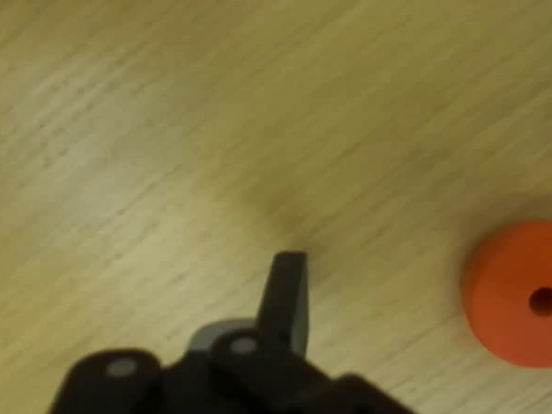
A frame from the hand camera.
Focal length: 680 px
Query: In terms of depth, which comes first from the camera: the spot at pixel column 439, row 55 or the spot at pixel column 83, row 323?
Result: the spot at pixel column 439, row 55
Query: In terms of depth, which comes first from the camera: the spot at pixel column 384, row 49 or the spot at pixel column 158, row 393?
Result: the spot at pixel column 158, row 393
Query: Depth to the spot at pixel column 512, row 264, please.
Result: 0.155 meters
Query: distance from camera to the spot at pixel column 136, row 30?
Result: 0.158 meters
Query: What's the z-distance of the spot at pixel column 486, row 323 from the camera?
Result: 0.159 meters
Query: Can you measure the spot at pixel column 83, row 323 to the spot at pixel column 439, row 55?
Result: 0.110 meters
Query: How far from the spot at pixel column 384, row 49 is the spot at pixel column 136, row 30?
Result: 0.056 meters
